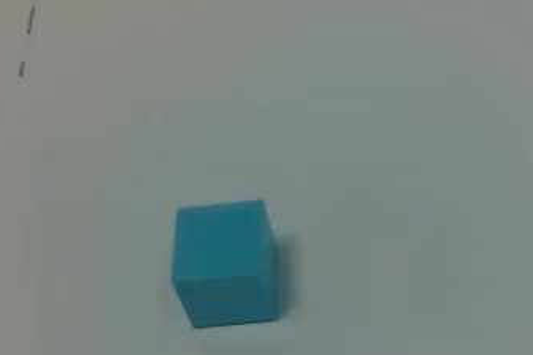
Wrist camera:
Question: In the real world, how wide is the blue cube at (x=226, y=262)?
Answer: 5.0 cm

